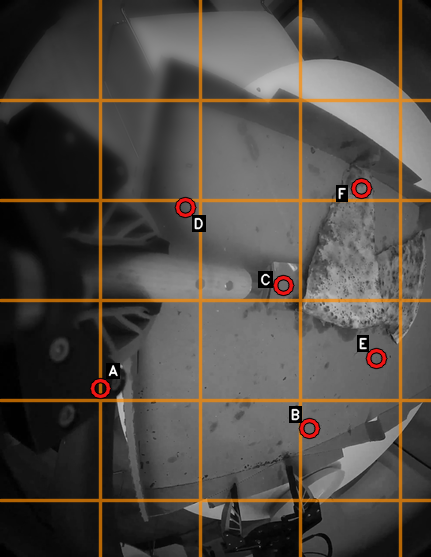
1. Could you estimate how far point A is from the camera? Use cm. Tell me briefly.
6.4 centimeters.
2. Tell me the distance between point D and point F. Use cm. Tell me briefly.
That's roughly 20.4 centimeters.
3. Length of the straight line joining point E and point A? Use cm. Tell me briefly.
~39.7 centimeters
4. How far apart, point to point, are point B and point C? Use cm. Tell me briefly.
It's about 24.5 centimeters.
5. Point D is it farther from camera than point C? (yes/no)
No.
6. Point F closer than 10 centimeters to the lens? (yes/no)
No.
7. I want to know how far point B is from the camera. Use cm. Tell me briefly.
About 28.2 centimeters from the camera.
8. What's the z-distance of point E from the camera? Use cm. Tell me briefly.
Estimated at 30.8 centimeters.
